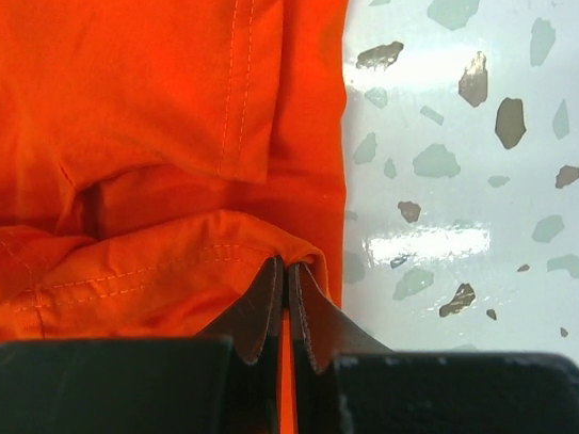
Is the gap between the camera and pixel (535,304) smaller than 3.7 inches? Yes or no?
No.

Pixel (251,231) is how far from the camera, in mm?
156 millimetres.

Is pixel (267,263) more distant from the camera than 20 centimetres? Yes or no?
No.

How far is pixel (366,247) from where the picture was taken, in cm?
18.9 centimetres.

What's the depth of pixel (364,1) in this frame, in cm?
16.5 centimetres.

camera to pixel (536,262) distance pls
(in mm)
185 millimetres.

